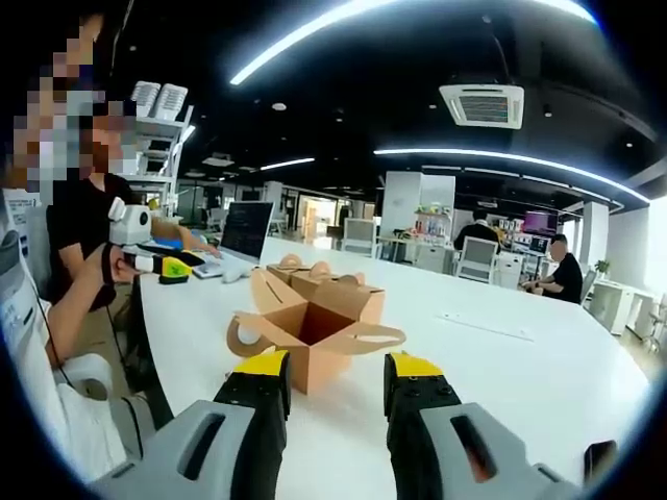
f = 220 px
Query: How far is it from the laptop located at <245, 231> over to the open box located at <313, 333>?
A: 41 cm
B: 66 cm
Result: B
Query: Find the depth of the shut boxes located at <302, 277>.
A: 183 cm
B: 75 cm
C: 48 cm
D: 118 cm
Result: C
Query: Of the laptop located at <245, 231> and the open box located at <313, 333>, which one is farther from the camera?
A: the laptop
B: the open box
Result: A
